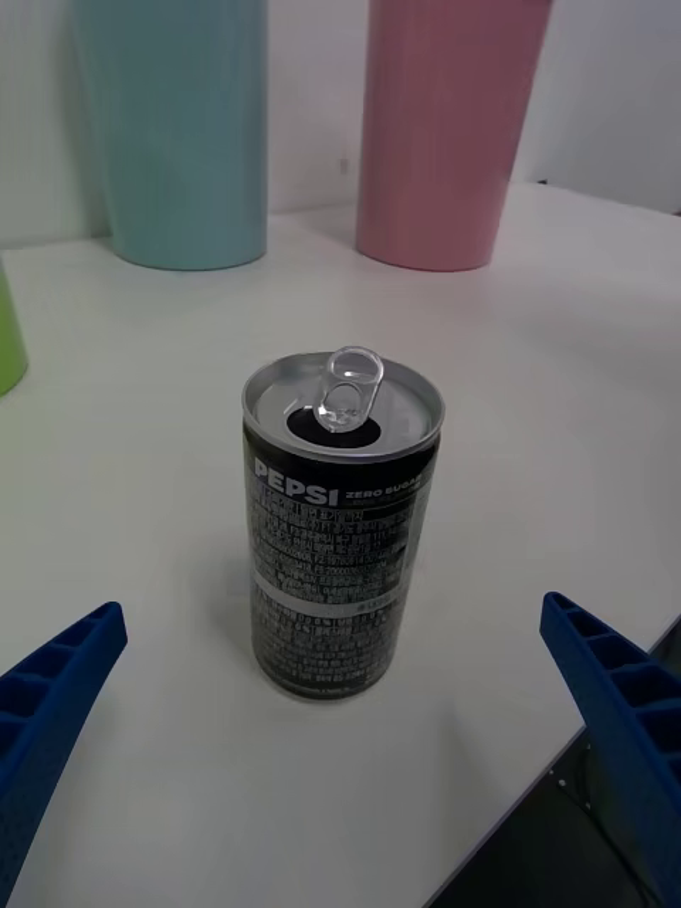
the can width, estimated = 0.049 m
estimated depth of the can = 0.137 m
